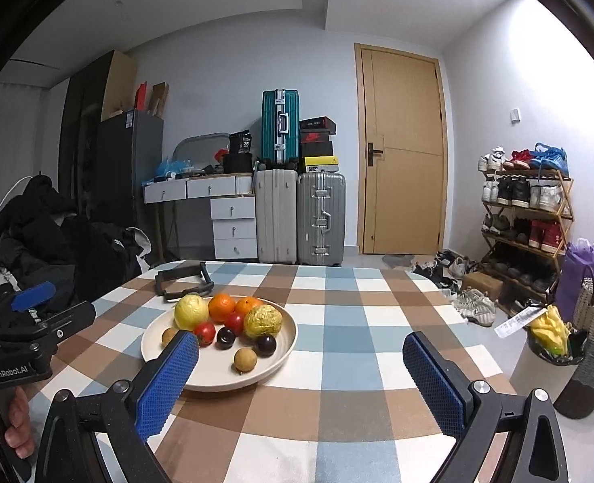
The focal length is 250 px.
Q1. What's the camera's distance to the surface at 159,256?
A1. I'd estimate 2.06 m.

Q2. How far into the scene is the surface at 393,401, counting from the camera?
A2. About 0.19 m.

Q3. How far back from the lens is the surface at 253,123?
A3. The surface at 253,123 sits about 2.09 m away.

